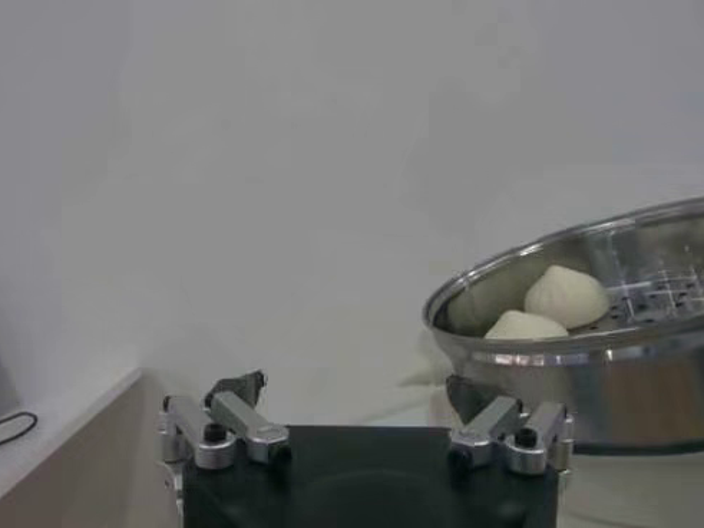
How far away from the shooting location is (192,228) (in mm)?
685

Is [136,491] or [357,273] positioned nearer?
[357,273]

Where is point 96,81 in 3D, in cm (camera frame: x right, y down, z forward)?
(-36.2, -25.9, 65.5)

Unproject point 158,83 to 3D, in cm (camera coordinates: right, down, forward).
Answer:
(-27.3, -25.3, 65.5)

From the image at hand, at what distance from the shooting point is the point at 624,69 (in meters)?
0.63

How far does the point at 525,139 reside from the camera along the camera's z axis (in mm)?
651

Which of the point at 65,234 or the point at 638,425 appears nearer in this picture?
the point at 638,425

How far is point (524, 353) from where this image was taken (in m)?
0.29

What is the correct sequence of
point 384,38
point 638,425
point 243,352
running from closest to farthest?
point 638,425
point 384,38
point 243,352

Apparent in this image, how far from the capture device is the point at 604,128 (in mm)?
643

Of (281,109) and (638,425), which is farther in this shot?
(281,109)

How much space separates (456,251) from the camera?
682mm

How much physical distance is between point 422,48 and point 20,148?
59.1 cm

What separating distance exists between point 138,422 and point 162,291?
221mm

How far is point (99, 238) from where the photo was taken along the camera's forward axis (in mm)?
688

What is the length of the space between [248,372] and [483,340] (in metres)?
0.49

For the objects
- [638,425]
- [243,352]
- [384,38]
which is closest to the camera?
[638,425]

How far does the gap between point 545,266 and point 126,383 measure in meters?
0.58

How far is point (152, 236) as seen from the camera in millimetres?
687

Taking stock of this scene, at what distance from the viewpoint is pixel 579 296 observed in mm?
453

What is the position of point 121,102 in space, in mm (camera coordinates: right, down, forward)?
(-329, -229, 659)

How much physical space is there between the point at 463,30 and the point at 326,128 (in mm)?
224

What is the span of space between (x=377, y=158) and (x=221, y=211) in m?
0.24
